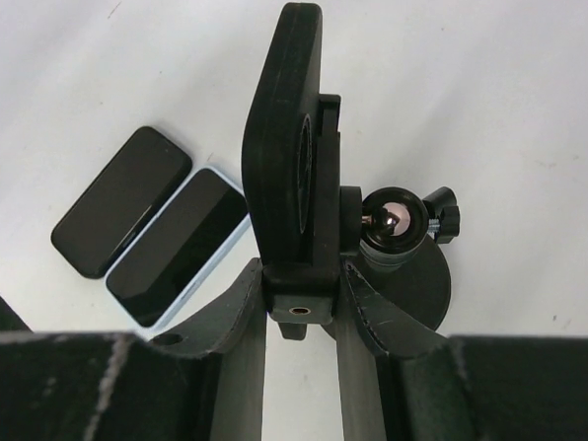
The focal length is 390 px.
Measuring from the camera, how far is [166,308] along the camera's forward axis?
0.341 meters

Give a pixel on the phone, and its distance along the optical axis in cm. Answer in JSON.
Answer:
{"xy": [281, 131], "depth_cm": 9.4}

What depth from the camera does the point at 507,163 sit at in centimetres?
31.7

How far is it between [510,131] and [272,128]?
30.3 centimetres

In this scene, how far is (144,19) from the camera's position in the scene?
44.7 centimetres

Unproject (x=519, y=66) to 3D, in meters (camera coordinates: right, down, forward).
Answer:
(0.201, -0.137, 0.336)

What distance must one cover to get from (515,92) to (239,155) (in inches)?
10.08

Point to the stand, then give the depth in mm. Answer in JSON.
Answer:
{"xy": [424, 279], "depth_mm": 283}

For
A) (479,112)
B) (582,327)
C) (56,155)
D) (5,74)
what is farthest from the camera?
(5,74)

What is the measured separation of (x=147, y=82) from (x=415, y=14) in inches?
11.31

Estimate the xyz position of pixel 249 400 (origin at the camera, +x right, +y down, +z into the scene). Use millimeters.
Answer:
(-10, 40, 86)

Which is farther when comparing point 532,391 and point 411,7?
point 411,7

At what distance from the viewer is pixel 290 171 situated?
95 mm

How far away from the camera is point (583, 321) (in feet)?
0.905

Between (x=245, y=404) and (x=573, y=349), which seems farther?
(x=245, y=404)

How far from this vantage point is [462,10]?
362mm

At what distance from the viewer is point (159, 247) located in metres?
0.357

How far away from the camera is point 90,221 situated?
14.93 inches

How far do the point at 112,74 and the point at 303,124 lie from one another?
41.3 centimetres
